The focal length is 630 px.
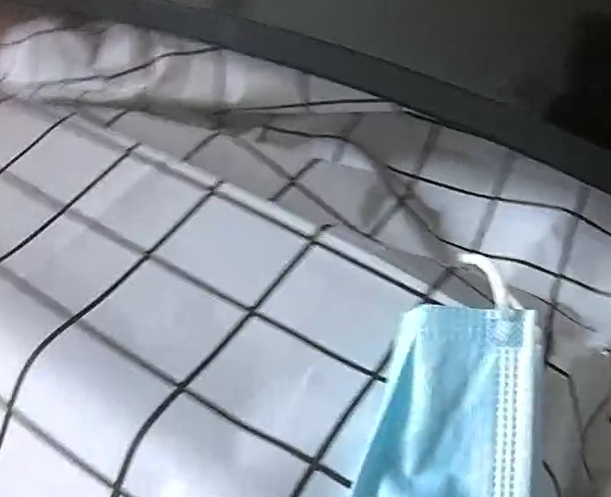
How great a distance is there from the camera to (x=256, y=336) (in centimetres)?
19.5

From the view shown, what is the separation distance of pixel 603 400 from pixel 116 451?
6.91 inches

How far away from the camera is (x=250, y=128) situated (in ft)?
1.063

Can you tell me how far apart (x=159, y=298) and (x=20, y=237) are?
0.068 m

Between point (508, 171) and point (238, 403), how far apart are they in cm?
21.1

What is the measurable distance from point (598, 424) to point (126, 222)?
0.202 metres

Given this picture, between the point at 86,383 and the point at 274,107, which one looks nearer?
the point at 86,383

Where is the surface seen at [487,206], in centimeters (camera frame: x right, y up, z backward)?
(9.3, 2.3, -31.6)

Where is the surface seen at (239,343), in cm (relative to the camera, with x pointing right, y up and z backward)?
(-2.1, -2.9, -19.3)

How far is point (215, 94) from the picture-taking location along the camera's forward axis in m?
0.320

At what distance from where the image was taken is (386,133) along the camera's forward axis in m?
0.342

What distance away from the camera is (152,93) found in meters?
0.324

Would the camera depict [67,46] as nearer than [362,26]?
No

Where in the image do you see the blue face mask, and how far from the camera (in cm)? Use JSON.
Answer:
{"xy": [462, 454], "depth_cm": 14.1}

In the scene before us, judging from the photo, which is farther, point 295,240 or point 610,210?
point 610,210

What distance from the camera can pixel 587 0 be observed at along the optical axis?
22.1 centimetres

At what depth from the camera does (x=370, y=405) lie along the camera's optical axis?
17.2 centimetres

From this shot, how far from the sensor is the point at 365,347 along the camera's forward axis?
190 millimetres
